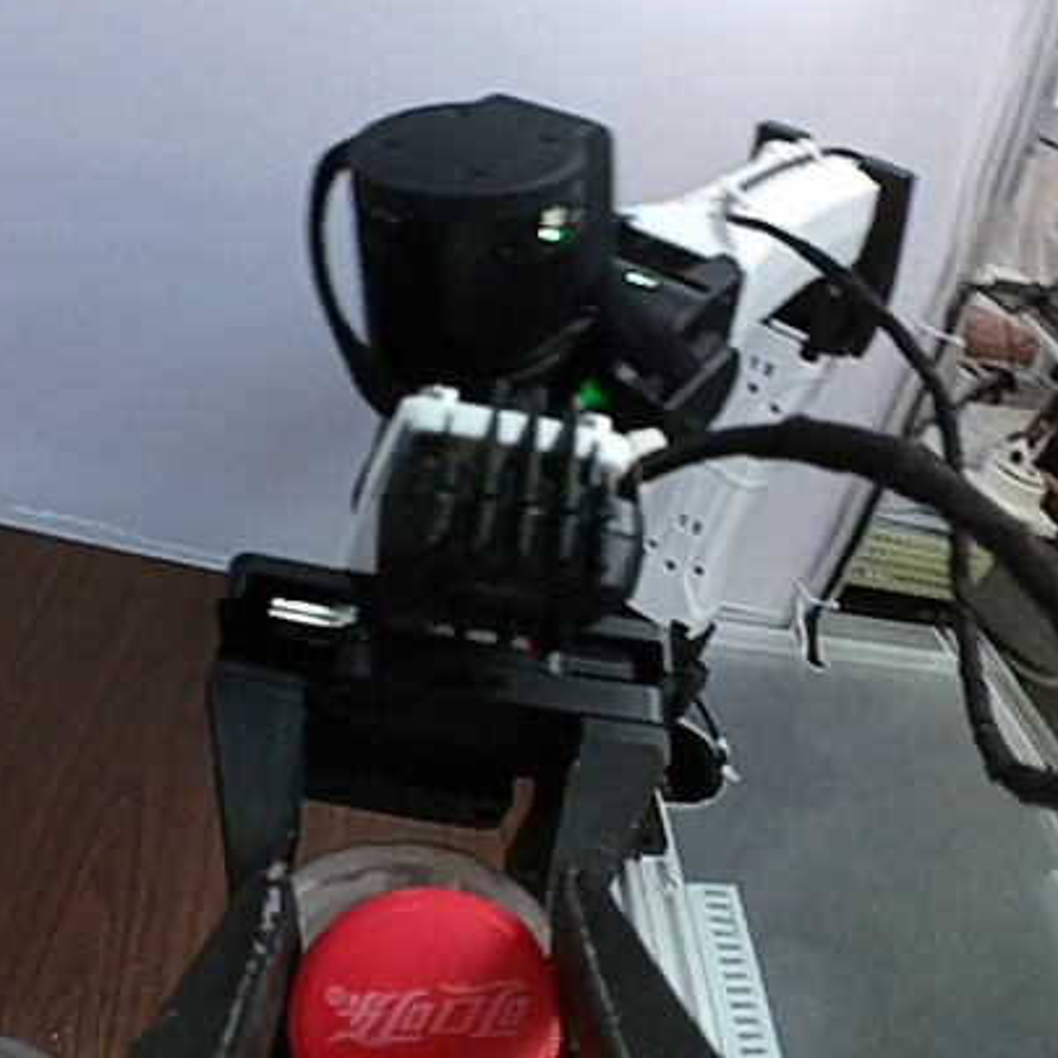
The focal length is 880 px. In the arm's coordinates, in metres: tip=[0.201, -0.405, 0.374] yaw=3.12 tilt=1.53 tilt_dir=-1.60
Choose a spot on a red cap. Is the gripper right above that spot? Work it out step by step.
Red cap: pixel (424, 973)
Going straight down, the gripper lands at: (424, 914)
Offset right in the picture ~ -0.001 m
Offset up in the picture ~ -0.011 m
Picture right, in the arm's axes = (cos(yaw), sin(yaw)) = (cos(3.12), sin(3.12)) = (-1.000, 0.022)
Picture up, in the arm's axes = (-sin(yaw), cos(yaw)) = (-0.022, -1.000)
Move = offset right * picture right + offset up * picture up = -0.001 * (-1.000, 0.022) + (-0.011) * (-0.022, -1.000) = (0.001, 0.011) m
New position = tip + move = (0.201, -0.405) + (0.001, 0.011) = (0.202, -0.394) m
Length of the move = sqrt(0.001**2 + 0.011**2) = 0.011 m
Lined up (within 0.02 m)? 0.011 < 0.02, so yes
